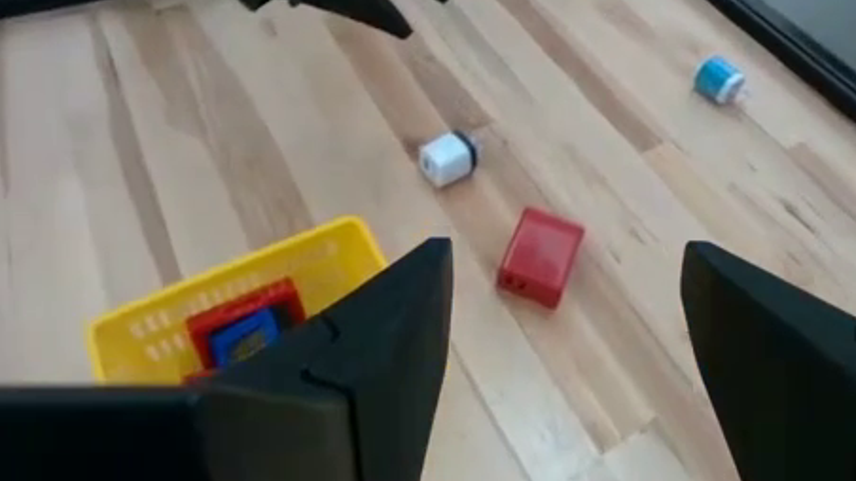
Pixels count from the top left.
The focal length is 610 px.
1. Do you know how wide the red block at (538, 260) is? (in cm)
4 cm
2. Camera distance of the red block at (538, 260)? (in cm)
41 cm
